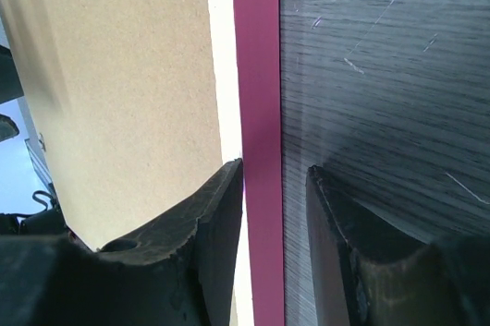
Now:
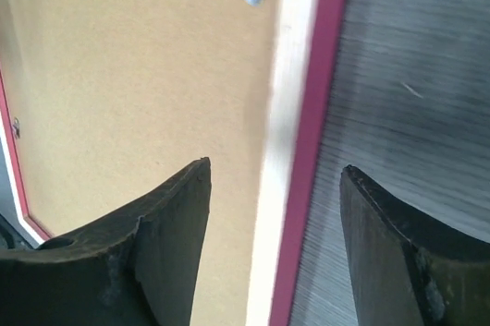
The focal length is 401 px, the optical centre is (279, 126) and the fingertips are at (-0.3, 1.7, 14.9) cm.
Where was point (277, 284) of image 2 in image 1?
[258, 285]
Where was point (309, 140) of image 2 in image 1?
[273, 130]
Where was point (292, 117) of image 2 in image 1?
[238, 107]
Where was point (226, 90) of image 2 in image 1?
[188, 85]
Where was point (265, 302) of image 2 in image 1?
[250, 303]
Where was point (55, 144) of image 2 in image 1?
[71, 154]
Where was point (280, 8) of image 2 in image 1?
out of view
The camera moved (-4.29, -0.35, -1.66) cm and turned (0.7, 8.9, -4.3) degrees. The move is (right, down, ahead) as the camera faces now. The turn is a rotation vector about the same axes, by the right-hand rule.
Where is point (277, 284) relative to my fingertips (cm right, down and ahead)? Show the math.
Match in image 1: (258, 285)
Lens distortion: small
Without the rotation = (258, 285) rotated by (-0.7, -8.9, 4.3) degrees = (182, 290)
Disparity in x = 182 - 277 = -95 px
Pixels from centre = 182 - 279 = -97 px
Depth = (focal length × move right - pixels from centre × move ahead) / disparity = (401 × (-4.29) - (-97) × (-1.66)) / (-95) = (-1720.29 - 161.02) / (-95) = -1881.31 / (-95) = 19.8 cm
Right of the camera = (x - centre x) × depth / focal length = (277 - 279) × 19.8 / 401 = -0.1 cm
Down from the camera = (y - centre y) × depth / focal length = (284 - 126) × 19.8 / 401 = 7.8 cm
Offset = (right, down, depth) - fingertips = (-0.1, 7.8, 19.8) - (-0.3, 1.7, 14.9) = (0.2, 6.1, 4.9) cm
Between the fingers? no
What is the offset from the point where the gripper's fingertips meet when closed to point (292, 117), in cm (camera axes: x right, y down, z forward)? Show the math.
Match in image 1: (238, 107)
Lens distortion: small
Without the rotation = (238, 107) rotated by (-0.7, -8.9, 4.3) degrees = (175, 106)
Disparity in x = 175 - 292 = -117 px
Pixels from centre = 175 - 279 = -104 px
Depth = (focal length × move right - pixels from centre × move ahead) / disparity = (401 × (-4.29) - (-104) × (-1.66)) / (-117) = (-1720.29 - 172.64) / (-117) = -1892.93 / (-117) = 16.2 cm
Right of the camera = (x - centre x) × depth / focal length = (292 - 279) × 16.2 / 401 = 0.5 cm
Down from the camera = (y - centre y) × depth / focal length = (117 - 126) × 16.2 / 401 = -0.4 cm
Offset = (right, down, depth) - fingertips = (0.5, -0.4, 16.2) - (-0.3, 1.7, 14.9) = (0.8, -2.1, 1.3) cm
Between the fingers? no
